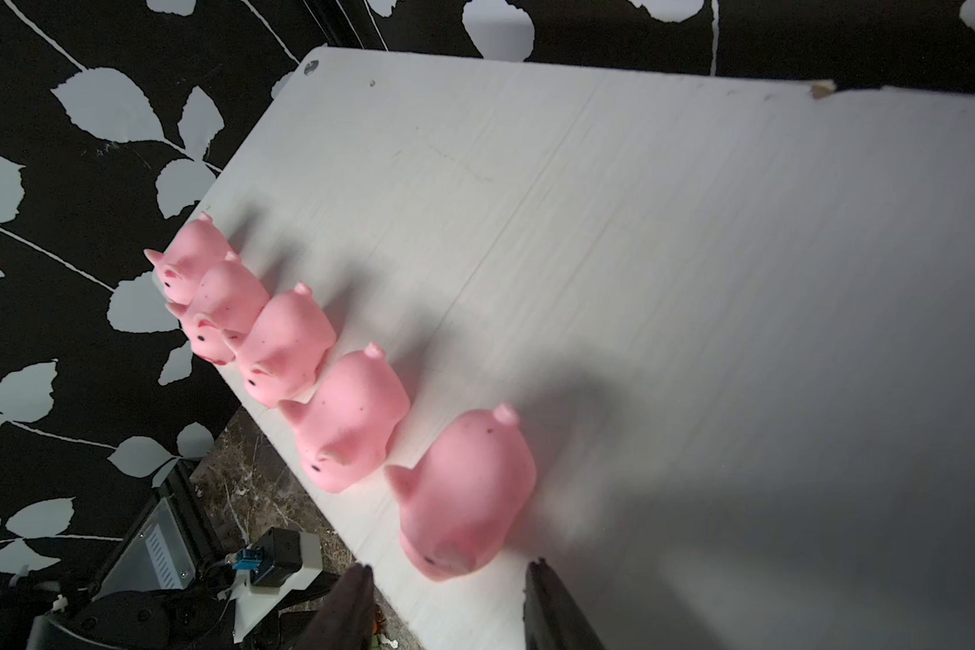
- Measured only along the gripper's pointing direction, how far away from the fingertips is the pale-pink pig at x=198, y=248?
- ~15.4 centimetres
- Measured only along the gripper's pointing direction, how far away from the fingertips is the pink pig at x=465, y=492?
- ~1.1 centimetres
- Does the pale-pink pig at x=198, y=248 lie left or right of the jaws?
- Left
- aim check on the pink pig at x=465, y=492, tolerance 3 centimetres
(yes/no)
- Yes
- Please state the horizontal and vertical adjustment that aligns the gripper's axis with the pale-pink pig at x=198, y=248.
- 13.6 centimetres left, 4.1 centimetres up
